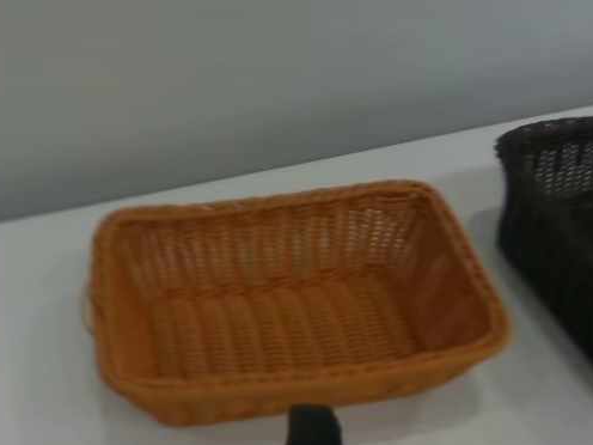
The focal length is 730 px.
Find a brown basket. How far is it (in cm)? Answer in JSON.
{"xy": [342, 296], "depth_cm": 63.8}
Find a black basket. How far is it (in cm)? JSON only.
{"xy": [557, 233], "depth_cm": 57.9}
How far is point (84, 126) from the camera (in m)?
0.758
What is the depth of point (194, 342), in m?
0.616
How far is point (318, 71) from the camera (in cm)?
78.1
